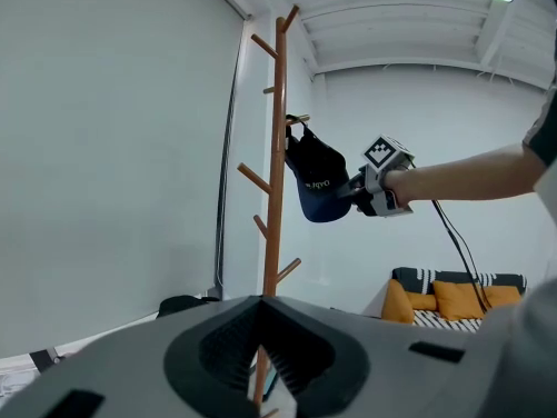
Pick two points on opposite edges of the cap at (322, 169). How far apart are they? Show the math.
Actual size ≈ 13.5 cm
Opposite edges: (296, 178), (345, 162)
Size in the image = √((345 − 296)² + (178 − 162)²) = 52 px
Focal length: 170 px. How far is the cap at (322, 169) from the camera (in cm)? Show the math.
Depth = focal length × actual size ÷ size in the image = 170 × 13.5 ÷ 52 = 44.1 cm
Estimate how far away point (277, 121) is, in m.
0.362
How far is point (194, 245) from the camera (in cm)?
76.2
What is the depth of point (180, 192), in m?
0.677
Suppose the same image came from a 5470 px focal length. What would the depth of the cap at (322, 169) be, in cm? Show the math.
Depth = focal length × actual size ÷ size in the image = 5470 × 13.5 ÷ 52 = 1420.1 cm
